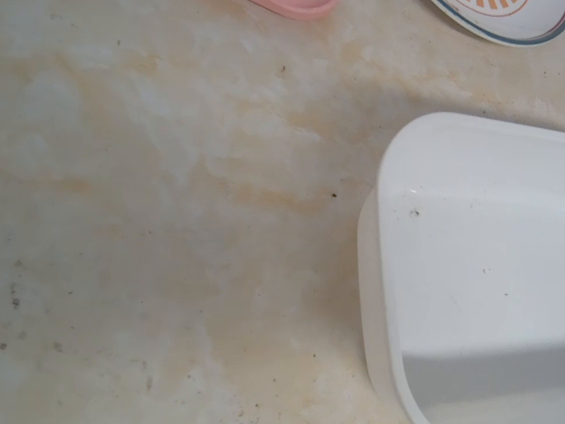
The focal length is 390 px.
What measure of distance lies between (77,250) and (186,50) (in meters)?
0.118

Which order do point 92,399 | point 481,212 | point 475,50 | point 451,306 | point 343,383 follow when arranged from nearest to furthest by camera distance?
point 92,399
point 343,383
point 451,306
point 481,212
point 475,50

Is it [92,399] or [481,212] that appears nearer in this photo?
[92,399]

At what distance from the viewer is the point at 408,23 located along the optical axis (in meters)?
0.294

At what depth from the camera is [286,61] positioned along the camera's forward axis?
26.3 centimetres

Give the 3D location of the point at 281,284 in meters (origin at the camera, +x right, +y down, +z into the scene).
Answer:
(0.001, 0.040, 0.224)

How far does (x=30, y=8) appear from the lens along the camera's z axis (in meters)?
0.240

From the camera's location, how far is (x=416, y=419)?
0.154 metres

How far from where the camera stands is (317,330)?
8.67 inches

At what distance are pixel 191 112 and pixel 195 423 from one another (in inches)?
6.09

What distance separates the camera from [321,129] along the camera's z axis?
256 mm

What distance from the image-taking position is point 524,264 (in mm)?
255

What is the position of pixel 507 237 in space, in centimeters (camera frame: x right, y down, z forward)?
(16.2, 1.7, 25.7)

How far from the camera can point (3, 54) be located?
0.231 meters

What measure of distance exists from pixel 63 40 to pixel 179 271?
0.404 feet

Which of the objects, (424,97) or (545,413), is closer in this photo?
(545,413)

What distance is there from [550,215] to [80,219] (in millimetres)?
302
